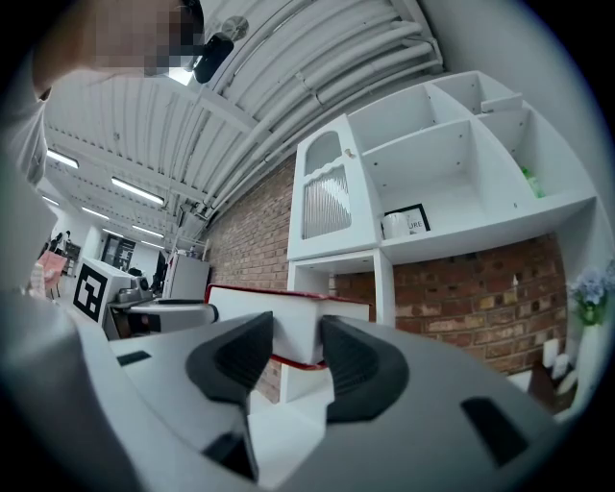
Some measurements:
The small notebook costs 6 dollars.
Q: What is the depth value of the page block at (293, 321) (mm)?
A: 97 mm
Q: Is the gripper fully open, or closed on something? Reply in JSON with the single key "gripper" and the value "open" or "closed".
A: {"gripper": "closed"}
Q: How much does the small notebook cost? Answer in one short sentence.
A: The small notebook costs 6 dollars.
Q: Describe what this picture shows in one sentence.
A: A wide-angle view from a gripper in a bright indoor space with a white shelving unit against a brick wall, flowers to the right, and pipes and lights along a white ceiling.
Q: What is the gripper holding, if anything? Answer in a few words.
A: a book with red covers
